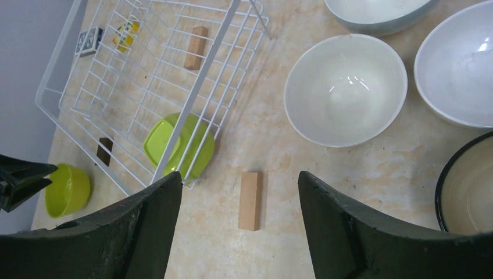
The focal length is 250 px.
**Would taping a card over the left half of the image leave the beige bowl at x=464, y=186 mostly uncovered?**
yes

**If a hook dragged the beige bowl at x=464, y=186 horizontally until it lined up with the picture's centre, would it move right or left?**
left

